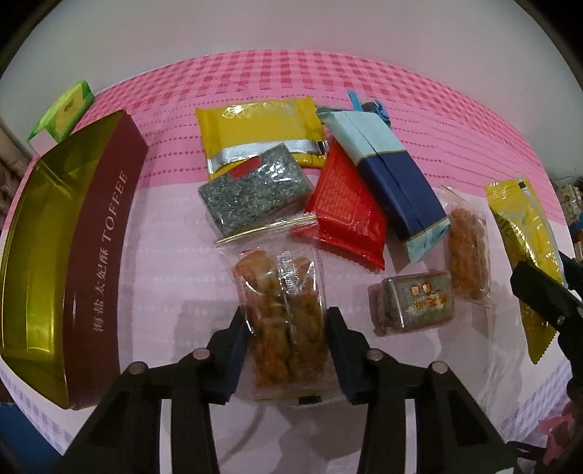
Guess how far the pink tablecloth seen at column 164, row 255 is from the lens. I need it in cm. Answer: roughly 13.6 cm
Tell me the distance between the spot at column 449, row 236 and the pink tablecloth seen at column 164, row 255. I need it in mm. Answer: roughly 207 mm
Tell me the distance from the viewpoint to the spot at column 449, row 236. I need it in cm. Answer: roughly 13.7 cm
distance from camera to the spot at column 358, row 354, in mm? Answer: roughly 78 mm
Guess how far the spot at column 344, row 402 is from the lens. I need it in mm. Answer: roughly 107 mm
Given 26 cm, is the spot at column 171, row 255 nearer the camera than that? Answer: yes
